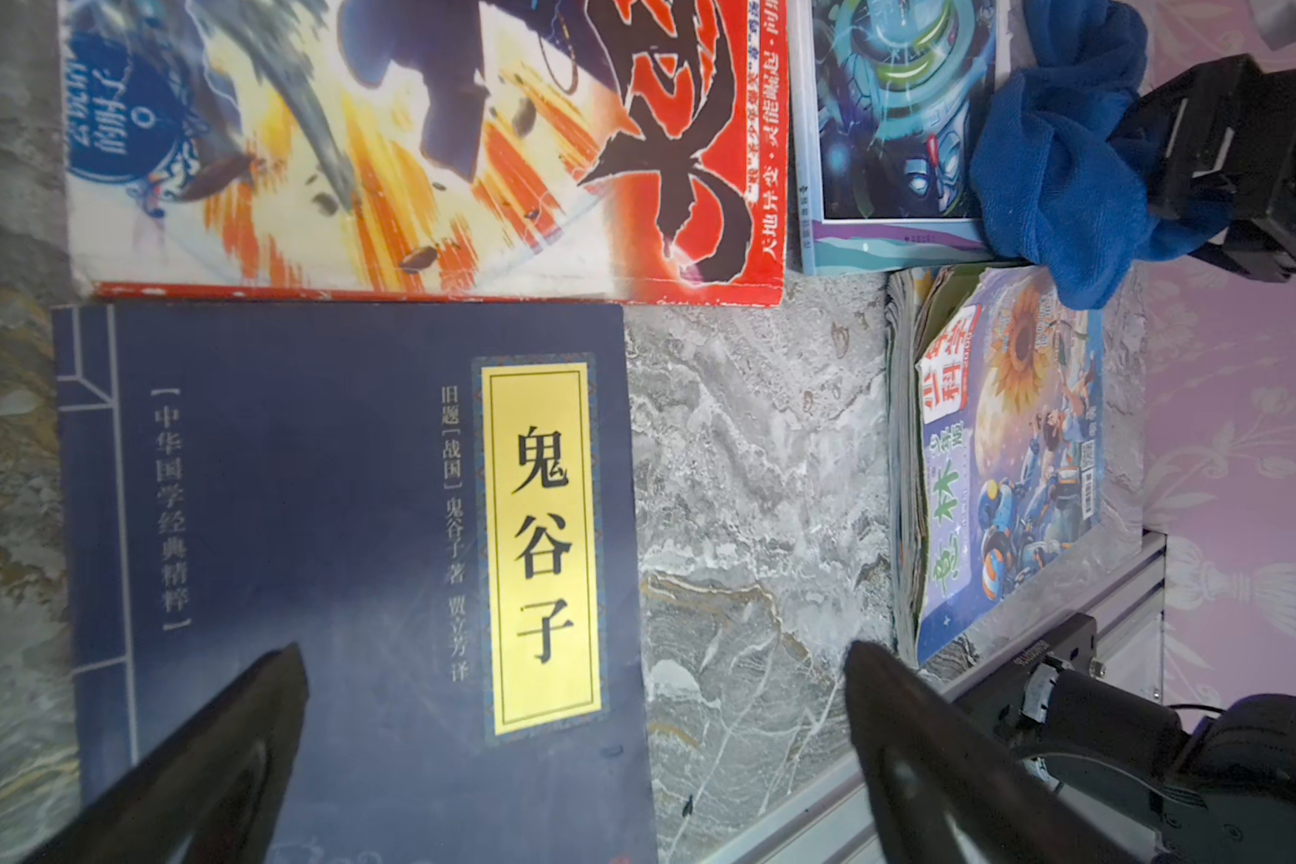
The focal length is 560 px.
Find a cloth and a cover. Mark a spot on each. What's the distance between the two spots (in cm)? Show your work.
Cloth: pixel (1060, 182), depth: about 29.8 cm
Cover: pixel (1010, 366), depth: about 32.8 cm
Gap across the image: about 9.2 cm
Depth gap = 32.8 - 29.8 = 3.0 cm
Distance = sqrt(gap across the image^2 + depth gap^2) = sqrt(9.2^2 + 3.0^2) = 9.7 cm
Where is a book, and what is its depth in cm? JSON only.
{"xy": [350, 480], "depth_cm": 13.8}
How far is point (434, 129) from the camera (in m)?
0.140
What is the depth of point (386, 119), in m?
0.134
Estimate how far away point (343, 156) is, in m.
0.130
